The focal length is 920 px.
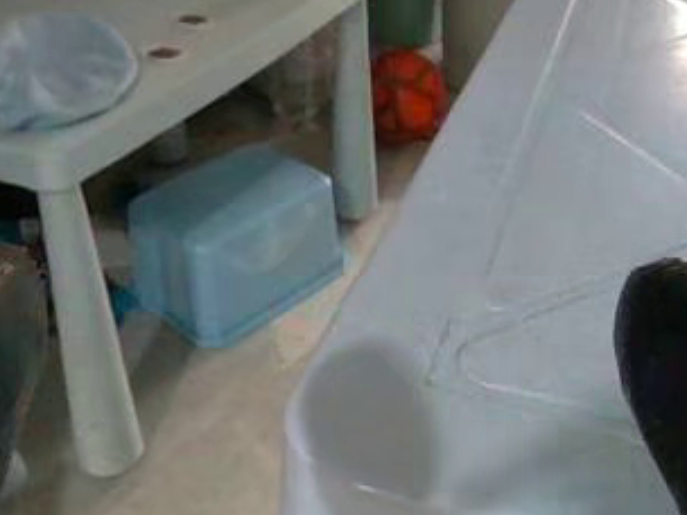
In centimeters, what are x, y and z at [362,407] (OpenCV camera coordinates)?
(0.4, 3.2, 19.7)

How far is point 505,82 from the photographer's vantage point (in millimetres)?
338

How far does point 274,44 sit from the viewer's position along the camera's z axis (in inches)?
40.94

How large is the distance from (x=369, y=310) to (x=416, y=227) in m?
0.041

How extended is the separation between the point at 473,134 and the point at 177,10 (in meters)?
0.846

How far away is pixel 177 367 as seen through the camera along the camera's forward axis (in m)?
1.167

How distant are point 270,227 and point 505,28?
793mm

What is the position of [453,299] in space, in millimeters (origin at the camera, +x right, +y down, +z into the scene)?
(27, 10, 229)

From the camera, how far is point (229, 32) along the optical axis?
101.0cm

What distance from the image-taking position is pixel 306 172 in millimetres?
1215

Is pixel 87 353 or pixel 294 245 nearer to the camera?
pixel 87 353

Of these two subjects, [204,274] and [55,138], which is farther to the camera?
[204,274]

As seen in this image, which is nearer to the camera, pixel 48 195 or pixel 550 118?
pixel 550 118

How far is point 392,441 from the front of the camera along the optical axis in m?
0.188

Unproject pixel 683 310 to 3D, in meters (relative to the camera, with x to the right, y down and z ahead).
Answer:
(0.033, 0.005, 0.091)

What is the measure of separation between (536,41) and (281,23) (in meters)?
0.714

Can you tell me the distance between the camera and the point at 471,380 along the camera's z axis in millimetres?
205

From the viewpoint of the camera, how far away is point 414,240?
0.250 metres

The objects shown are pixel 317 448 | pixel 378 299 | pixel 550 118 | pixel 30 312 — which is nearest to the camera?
pixel 30 312

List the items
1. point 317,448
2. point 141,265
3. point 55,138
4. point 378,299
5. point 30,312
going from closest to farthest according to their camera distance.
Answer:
point 30,312 < point 317,448 < point 378,299 < point 55,138 < point 141,265

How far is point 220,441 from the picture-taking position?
3.516 feet

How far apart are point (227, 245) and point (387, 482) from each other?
3.123 feet

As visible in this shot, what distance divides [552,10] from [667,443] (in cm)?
33.8
